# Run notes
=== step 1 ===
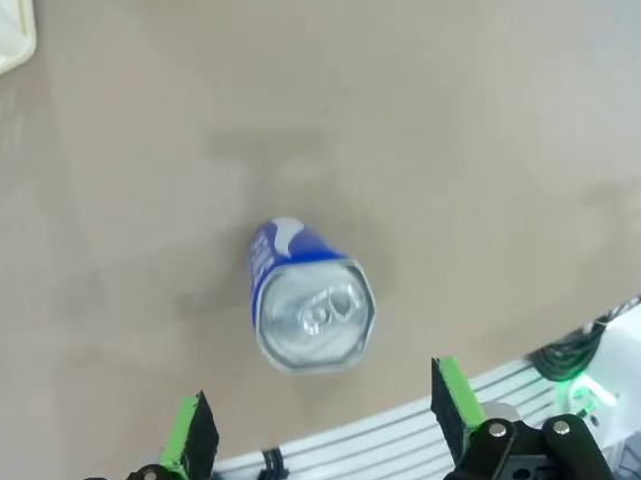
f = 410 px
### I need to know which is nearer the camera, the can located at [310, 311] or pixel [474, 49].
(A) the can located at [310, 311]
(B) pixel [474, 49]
(A)

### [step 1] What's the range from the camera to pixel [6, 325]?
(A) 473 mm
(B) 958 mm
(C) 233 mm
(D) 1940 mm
(C)

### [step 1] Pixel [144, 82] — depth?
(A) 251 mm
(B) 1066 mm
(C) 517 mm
(A)

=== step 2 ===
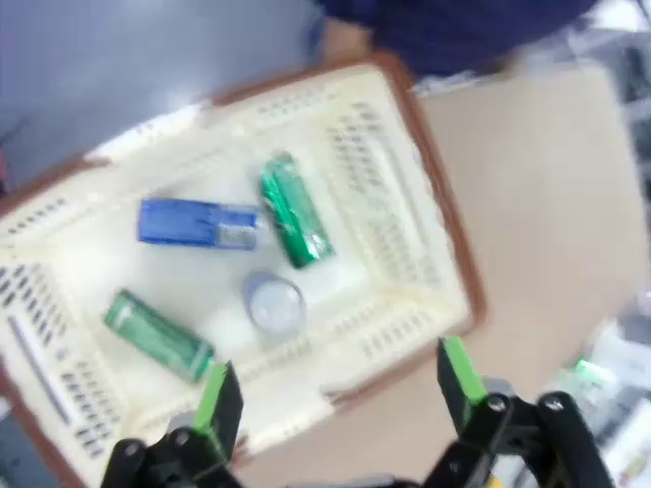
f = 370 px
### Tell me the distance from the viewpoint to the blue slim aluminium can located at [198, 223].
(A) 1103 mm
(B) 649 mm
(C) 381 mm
(C)

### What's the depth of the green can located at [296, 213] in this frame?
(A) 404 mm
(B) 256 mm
(A)

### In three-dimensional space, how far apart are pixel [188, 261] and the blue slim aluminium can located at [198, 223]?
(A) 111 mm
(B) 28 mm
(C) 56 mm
(C)

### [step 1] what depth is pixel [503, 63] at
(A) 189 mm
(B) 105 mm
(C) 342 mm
(C)

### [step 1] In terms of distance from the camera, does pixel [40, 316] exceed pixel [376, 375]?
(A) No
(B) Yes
(A)

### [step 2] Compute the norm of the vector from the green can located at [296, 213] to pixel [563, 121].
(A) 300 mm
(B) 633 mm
(B)

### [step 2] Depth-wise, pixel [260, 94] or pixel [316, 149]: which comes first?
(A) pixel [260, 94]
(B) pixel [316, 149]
(A)

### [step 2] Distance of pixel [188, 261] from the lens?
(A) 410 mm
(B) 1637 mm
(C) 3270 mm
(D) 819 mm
(A)

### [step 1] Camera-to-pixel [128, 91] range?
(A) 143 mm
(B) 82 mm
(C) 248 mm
(C)

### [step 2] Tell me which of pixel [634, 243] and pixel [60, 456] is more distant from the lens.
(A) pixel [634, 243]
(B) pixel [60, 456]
(A)

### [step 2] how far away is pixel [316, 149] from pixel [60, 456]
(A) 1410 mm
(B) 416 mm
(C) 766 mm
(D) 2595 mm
(B)

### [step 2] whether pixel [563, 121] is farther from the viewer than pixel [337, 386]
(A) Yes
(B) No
(A)

